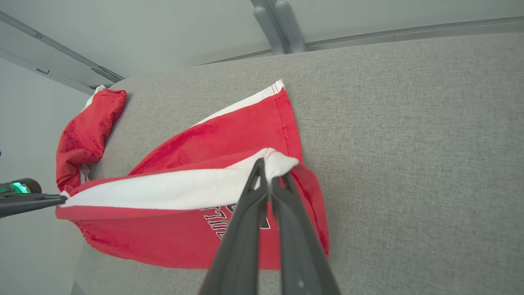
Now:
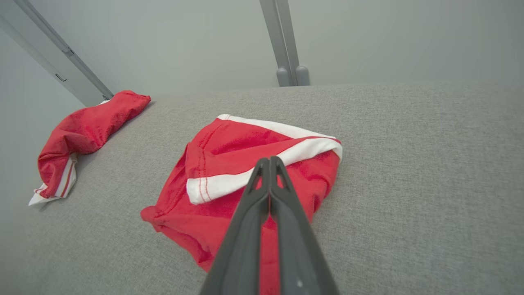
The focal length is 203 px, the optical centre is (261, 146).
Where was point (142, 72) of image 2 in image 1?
[115, 39]
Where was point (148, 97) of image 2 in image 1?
[123, 92]
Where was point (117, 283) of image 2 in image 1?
[145, 280]
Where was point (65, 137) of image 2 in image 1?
[68, 162]
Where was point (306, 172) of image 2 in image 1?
hidden
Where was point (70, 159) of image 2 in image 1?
[82, 173]
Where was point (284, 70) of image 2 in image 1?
[262, 9]
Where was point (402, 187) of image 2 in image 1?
[342, 215]
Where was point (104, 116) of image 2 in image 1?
[91, 126]
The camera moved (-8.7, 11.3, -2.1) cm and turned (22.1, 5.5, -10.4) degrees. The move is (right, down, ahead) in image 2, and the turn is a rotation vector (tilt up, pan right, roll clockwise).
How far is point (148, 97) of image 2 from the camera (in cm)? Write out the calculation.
Same point in image 1: (123, 92)
Lens distortion: small
With the camera's turn undone = (123, 92) rotated by (-22.1, -5.5, 10.4) degrees = (106, 144)
Parallax in y = 144 − 97 = 47 px
Pixels from centre = 144 − 146 = -2 px
Depth = (focal length × move down − pixels from centre × move ahead) / parallax = (203 × 11.3 − (-2) × (-2.1)) / 47 = (2293.9 − 4.2) / 47 = 2289.7 / 47 = 48.7 cm
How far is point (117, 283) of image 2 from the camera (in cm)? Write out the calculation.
Same point in image 1: (145, 280)
Lens distortion: too large to triangulate
Depth ≈ 20.5 cm
